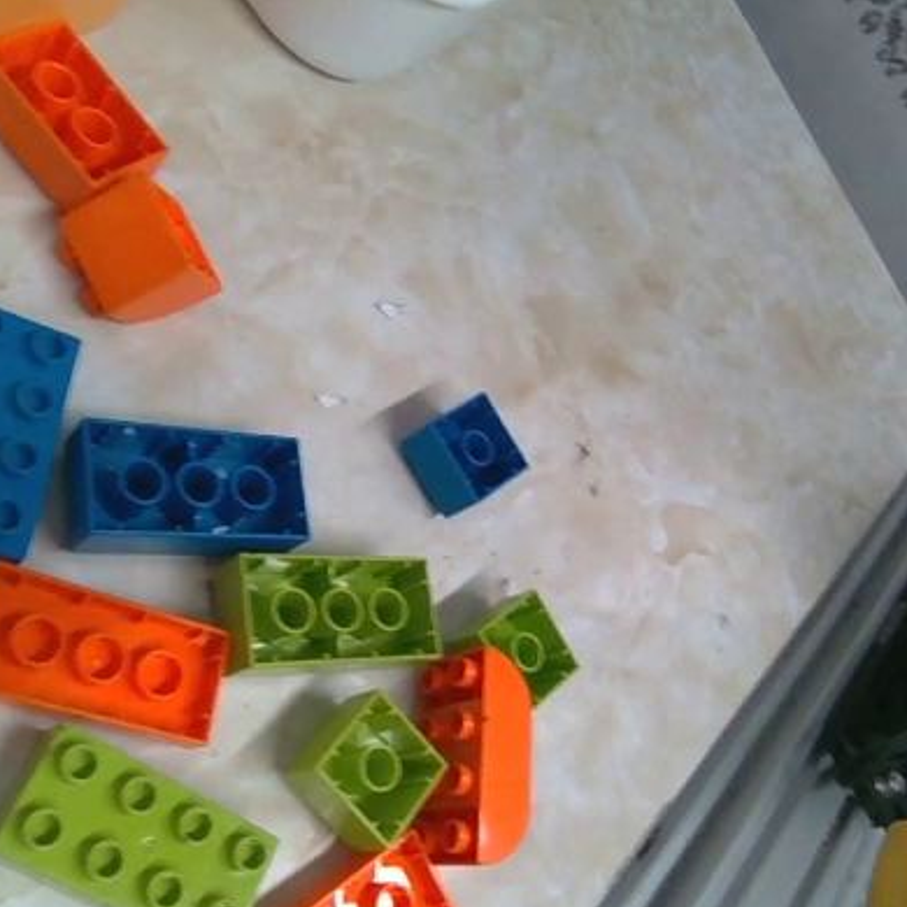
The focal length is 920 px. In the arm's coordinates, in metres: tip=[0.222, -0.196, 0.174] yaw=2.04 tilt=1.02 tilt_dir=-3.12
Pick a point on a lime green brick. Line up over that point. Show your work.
Lime green brick: at (96, 822)
Spot straight below the gripper: (22, 898)
Gap right in the picture ≈ 0.009 m
Gap up in the picture ≈ 0.017 m
Picture right, in the arm's axes = (cos(yaw), sin(yaw)) = (cos(2.04), sin(2.04)) = (-0.452, 0.892)
Picture up, in the arm's axes = (-sin(yaw), cos(yaw)) = (-0.892, -0.452)
Move = gap right × picture right + gap up × picture up = 0.009 × (-0.452, 0.892) + 0.017 × (-0.892, -0.452) = (-0.019, 0.000) m
New position = tip + move = (0.222, -0.196) + (-0.019, 0.000) = (0.203, -0.196) m
Distance to move = √((-0.019)² + 0.000²) = 0.019 m
Lined up already (within 0.02 m)? 0.019 < 0.02, so yes
